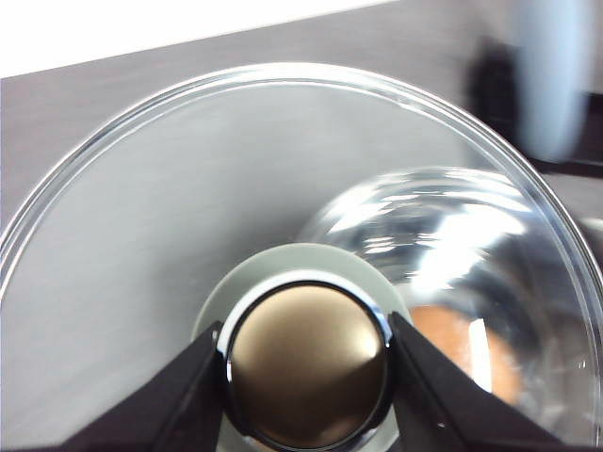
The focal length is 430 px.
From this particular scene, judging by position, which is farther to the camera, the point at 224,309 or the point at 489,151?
the point at 489,151

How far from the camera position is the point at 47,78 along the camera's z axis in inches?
22.03

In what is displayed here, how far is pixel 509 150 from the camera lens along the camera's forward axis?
0.186m

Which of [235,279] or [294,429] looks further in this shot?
[235,279]

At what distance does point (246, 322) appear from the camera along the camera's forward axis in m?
0.106

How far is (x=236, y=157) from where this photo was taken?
50.1 cm

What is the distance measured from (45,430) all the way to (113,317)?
107 mm

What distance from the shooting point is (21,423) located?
372 mm

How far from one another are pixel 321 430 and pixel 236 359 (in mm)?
26

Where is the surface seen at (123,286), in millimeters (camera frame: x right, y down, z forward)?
(-190, 62, 430)

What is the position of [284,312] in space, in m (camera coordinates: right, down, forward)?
(-0.007, 0.022, 0.107)

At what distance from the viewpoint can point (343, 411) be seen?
0.100 metres

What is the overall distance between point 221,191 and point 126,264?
0.125 metres

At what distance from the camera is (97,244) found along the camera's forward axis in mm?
451

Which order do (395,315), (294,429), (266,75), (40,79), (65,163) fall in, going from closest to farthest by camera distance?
(294,429) < (395,315) < (65,163) < (266,75) < (40,79)

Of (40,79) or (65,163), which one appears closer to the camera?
(65,163)

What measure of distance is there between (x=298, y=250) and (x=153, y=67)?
0.538 meters

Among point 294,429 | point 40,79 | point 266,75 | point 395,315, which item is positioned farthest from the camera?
point 40,79

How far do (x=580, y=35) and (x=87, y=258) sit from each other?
1.603 feet

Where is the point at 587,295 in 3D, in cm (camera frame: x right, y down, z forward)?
(11.1, 2.8, 17.5)

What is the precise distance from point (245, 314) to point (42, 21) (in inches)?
22.32

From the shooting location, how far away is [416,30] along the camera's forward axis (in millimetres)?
596

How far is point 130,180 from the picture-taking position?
48.8cm
